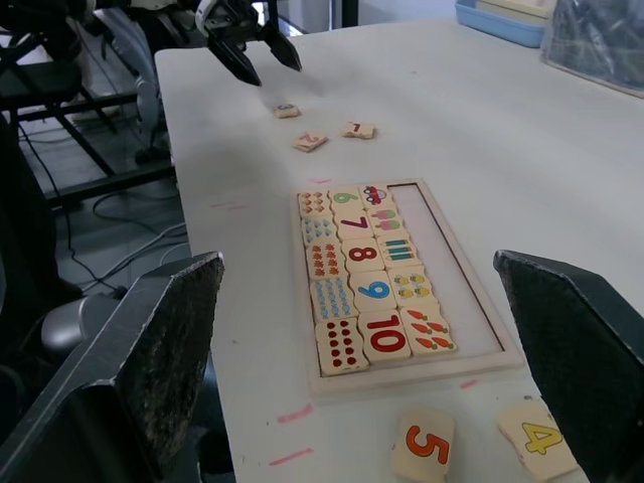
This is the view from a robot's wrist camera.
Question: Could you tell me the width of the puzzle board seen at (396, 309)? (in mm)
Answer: To fit around the puzzle board seen at (396, 309), the fingers should spread 128 mm.

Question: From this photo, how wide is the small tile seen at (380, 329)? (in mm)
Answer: Measured across, the small tile seen at (380, 329) comes to 26 mm.

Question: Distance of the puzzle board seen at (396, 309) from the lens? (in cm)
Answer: Seen from the camera, the puzzle board seen at (396, 309) lies at a depth of 26.1 cm.

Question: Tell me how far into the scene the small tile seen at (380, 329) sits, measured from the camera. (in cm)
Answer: The small tile seen at (380, 329) lies at roughly 24.9 cm from the camera.

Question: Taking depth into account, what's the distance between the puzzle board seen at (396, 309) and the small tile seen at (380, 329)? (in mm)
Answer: Straight-line distance, the puzzle board seen at (396, 309) to the small tile seen at (380, 329): 21 mm.

